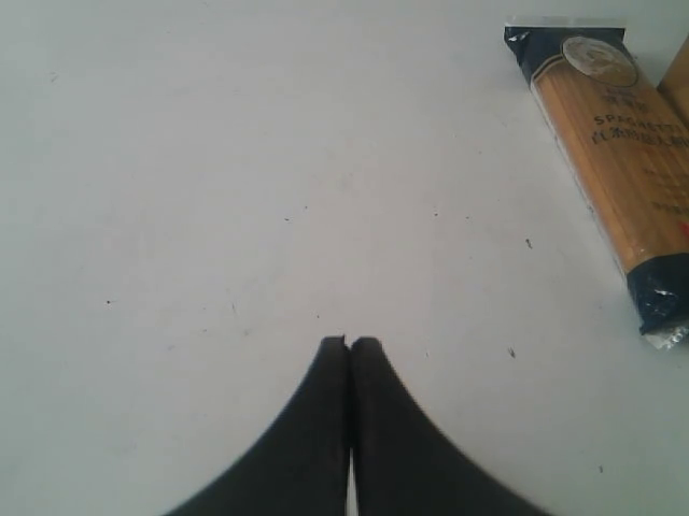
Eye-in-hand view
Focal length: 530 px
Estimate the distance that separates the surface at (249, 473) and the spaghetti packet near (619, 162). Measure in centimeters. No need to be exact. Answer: 31
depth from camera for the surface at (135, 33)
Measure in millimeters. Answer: 470
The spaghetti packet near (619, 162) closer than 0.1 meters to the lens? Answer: no
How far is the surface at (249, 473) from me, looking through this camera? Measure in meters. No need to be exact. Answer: 0.07
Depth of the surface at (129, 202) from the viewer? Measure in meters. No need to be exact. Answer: 0.32
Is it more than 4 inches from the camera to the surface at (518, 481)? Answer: yes
